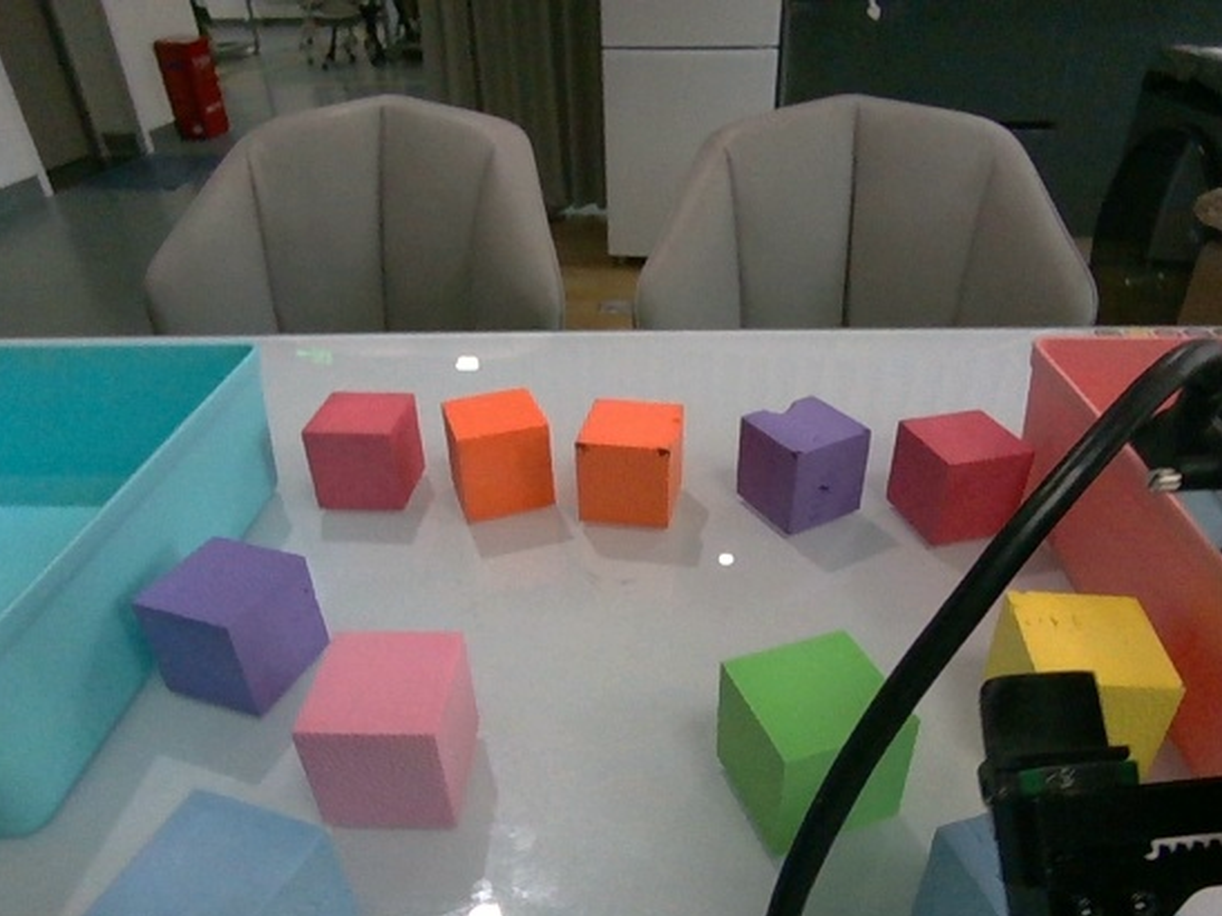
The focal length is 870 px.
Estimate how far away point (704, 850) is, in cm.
39.1
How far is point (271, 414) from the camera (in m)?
0.562
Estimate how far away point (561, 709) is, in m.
0.451
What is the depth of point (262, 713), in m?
0.425
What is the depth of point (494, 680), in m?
0.454
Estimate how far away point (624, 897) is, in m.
0.362
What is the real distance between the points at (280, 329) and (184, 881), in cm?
87.1
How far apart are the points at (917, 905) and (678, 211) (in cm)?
81.3
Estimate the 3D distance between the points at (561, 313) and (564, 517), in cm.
41.5
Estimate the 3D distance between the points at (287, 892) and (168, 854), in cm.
4.8
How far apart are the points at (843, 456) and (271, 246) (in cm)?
76.5
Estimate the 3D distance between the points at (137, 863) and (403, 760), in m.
0.098
